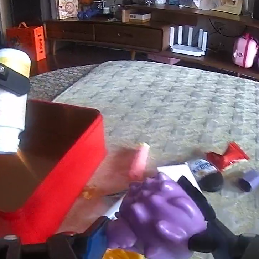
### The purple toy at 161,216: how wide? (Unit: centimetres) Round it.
4cm.

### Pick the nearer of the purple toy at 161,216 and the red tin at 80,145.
The purple toy.

